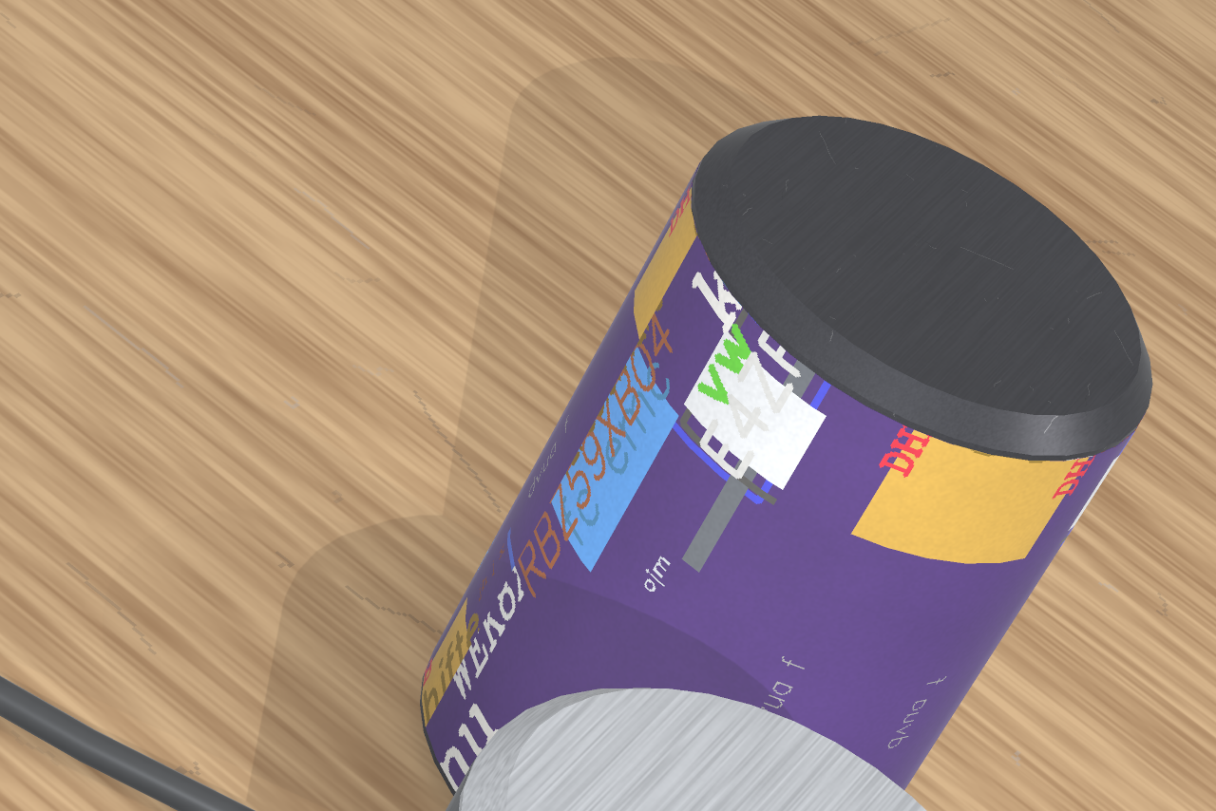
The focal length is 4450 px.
Q: Which is the far one, the point at [694, 791] or the can at [807, 451]?
A: the can at [807, 451]
Q: Who's farther from the camera here, the point at [765, 269] or the point at [702, 142]?
A: the point at [702, 142]
Q: What distance is the point at [1174, 184] from the camera at (centimeters)? A rough figure will do.
A: 94 centimetres
Q: how far is it the can at [807, 451] to the point at [1153, 375]
Answer in centimeters. A rough figure will do.
A: 26 centimetres
Q: What depth does the camera see the point at [1138, 347] at (centimeters)? A rough figure will do.
A: 65 centimetres
Q: Report the depth value at the point at [789, 21]. Answer in centimeters. A rough figure will do.
A: 92 centimetres
Q: distance from the point at [1174, 184] to the point at [789, 21] (centimeters)? A rough figure will do.
A: 9 centimetres
Q: What is the true 3D distance from the point at [694, 791] to the point at [702, 142] (centimeters)? A rough figure will do.
A: 36 centimetres
